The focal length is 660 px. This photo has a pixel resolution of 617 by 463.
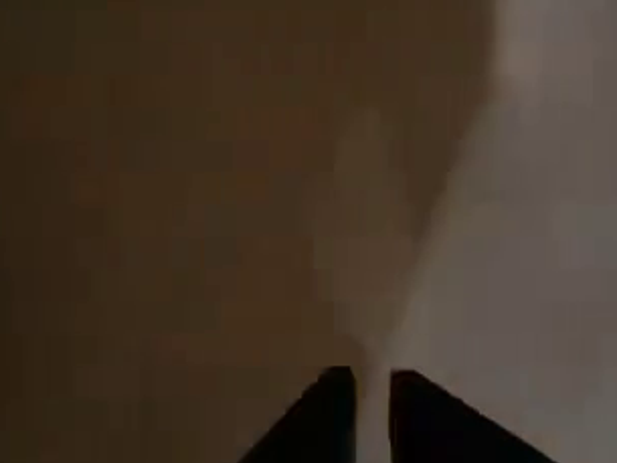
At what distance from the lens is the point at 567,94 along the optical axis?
29.6 centimetres

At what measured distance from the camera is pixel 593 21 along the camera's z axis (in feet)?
1.028

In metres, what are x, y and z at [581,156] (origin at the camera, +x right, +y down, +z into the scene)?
(0.115, -0.031, 0.278)

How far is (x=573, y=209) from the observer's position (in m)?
0.267

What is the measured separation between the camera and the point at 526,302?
0.251m

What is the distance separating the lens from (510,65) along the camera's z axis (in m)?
0.312

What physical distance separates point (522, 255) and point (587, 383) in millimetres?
56

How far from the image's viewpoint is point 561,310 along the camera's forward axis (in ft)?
0.809

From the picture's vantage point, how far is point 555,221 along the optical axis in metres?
0.266

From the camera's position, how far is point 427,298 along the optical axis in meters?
0.263

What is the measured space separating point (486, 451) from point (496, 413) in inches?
6.67

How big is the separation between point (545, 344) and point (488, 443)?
176mm

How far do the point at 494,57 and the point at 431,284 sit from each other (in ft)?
0.391

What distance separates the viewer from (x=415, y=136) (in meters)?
0.283

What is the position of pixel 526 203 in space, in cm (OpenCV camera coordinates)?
(9.1, -1.1, 27.4)

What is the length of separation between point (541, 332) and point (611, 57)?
0.451 feet

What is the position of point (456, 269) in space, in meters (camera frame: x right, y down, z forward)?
(0.060, 0.016, 0.266)

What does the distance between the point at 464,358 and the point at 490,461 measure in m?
0.180
